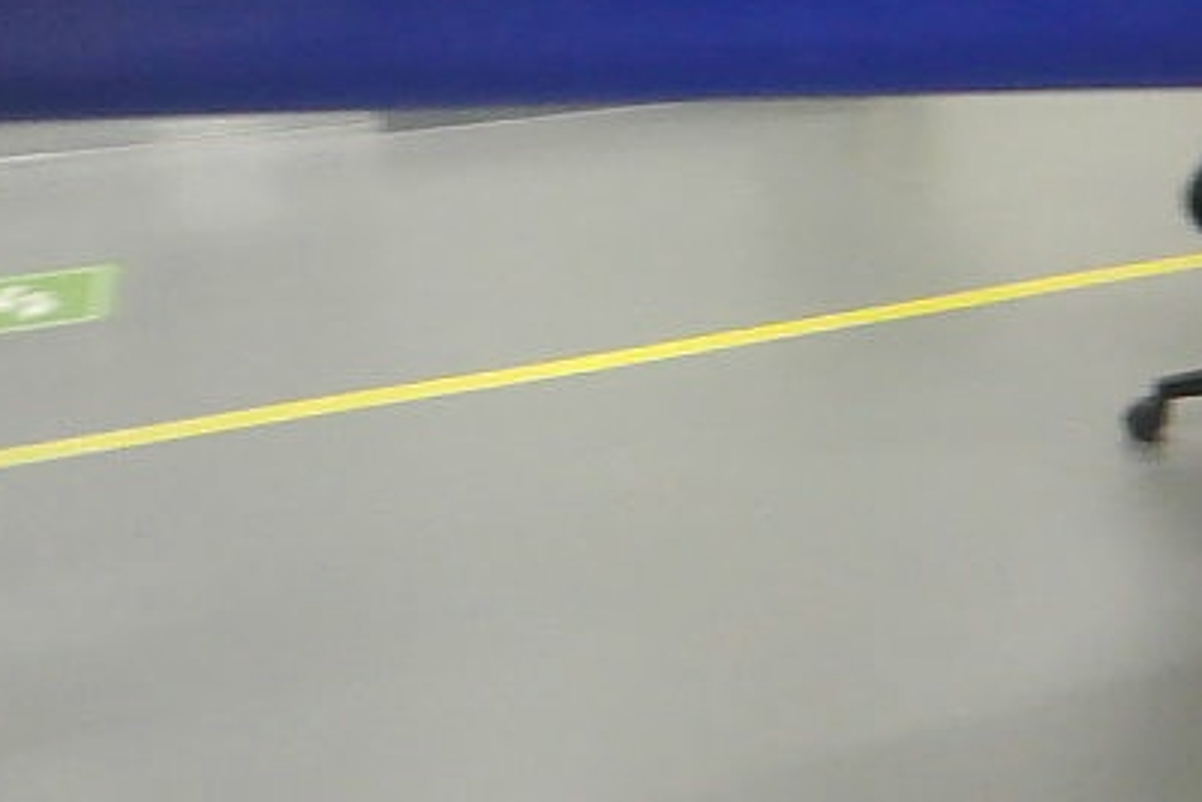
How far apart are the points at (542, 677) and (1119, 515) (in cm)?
74.1
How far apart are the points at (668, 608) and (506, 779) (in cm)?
32.8
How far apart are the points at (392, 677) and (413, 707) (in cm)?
7.4
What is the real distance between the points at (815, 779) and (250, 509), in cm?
93.9
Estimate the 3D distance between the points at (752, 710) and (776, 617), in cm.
16.6
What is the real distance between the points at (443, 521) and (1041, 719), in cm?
83.9
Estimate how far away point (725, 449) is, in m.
2.04
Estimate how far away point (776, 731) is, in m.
1.50
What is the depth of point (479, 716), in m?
1.54
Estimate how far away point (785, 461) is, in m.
2.05
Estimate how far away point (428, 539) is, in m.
1.86
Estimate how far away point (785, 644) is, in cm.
164.7
